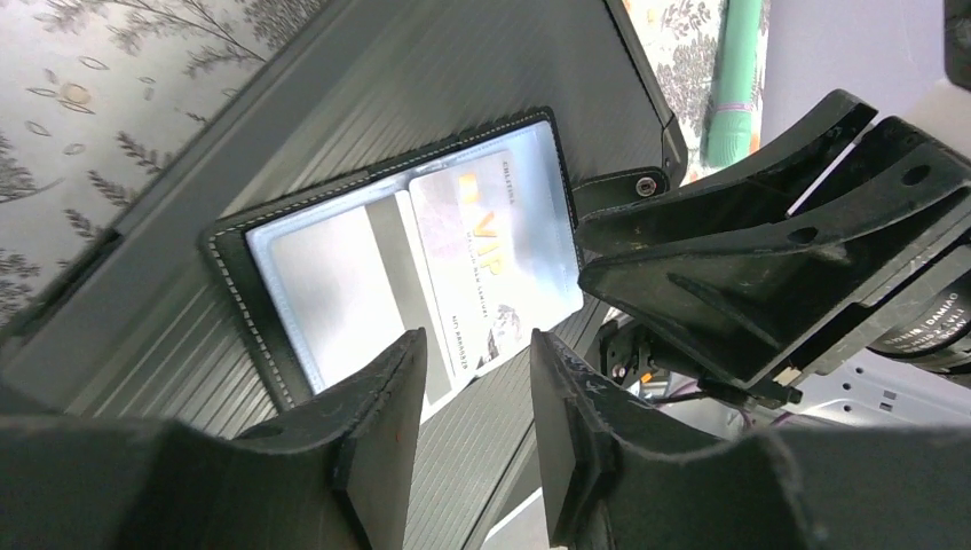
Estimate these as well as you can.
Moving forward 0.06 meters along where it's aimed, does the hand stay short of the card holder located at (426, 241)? No
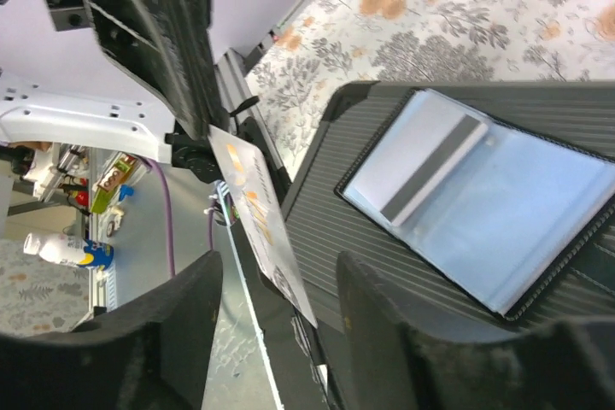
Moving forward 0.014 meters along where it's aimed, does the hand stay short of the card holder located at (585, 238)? Yes
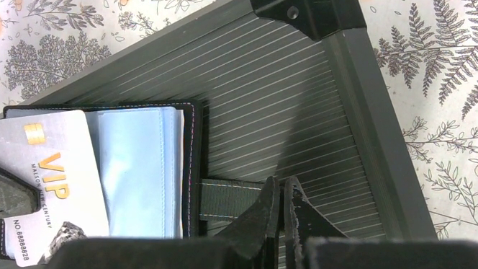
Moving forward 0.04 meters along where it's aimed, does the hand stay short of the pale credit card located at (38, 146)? No
